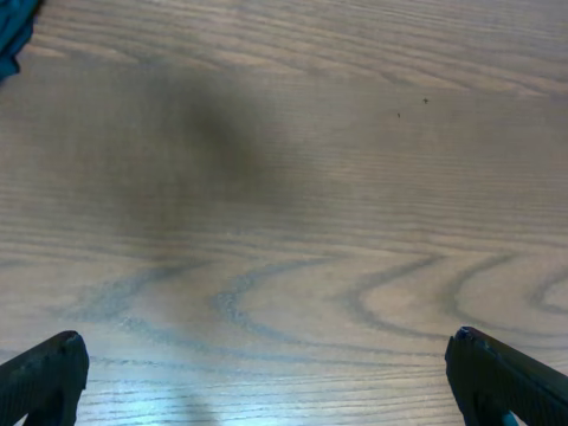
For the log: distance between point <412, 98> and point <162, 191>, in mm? 268 millimeters
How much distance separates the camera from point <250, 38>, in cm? 38 centimeters
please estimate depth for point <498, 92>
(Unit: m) 0.43 meters
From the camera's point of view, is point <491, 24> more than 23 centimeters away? yes
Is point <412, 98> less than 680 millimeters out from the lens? yes
